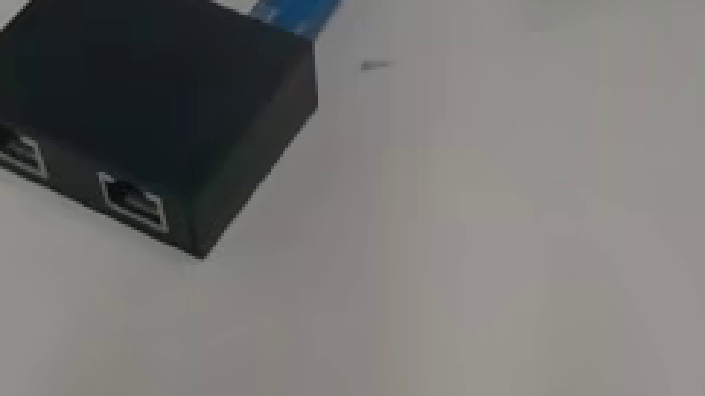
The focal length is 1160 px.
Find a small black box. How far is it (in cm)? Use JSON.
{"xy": [126, 94], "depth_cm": 21.0}
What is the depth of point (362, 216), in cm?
21.7
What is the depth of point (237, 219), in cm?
21.7
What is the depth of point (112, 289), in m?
0.209
